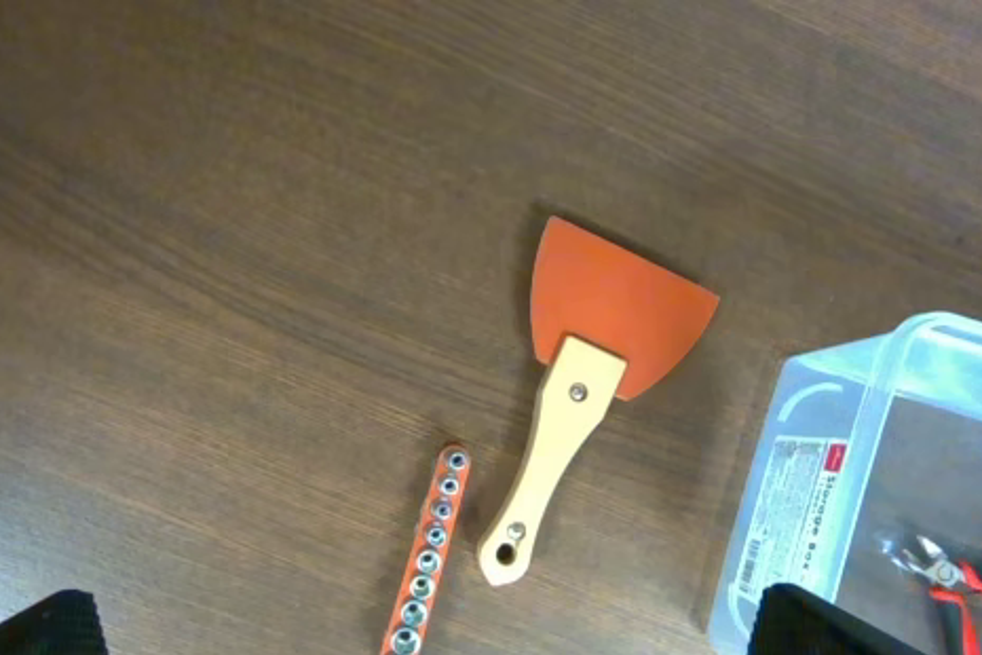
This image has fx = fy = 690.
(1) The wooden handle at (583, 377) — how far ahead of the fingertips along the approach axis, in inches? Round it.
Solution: roughly 10 in
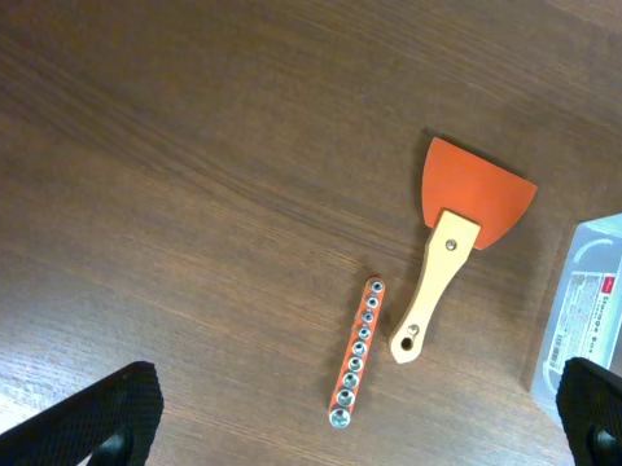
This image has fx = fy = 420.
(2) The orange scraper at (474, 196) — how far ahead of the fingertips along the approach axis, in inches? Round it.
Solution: roughly 10 in
